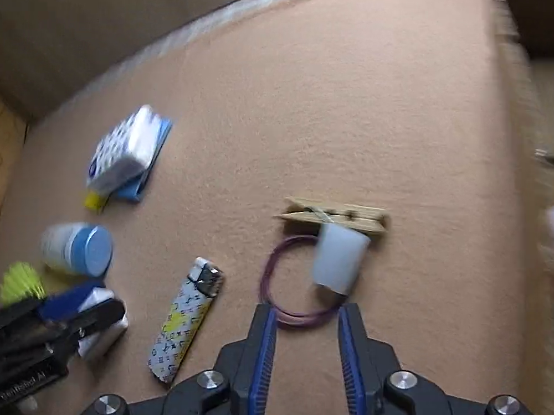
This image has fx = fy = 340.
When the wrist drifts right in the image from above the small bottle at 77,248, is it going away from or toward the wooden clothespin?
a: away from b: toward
b
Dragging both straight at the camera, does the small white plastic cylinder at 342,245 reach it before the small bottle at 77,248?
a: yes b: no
a
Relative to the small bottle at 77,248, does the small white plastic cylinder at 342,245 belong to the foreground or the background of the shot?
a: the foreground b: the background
a
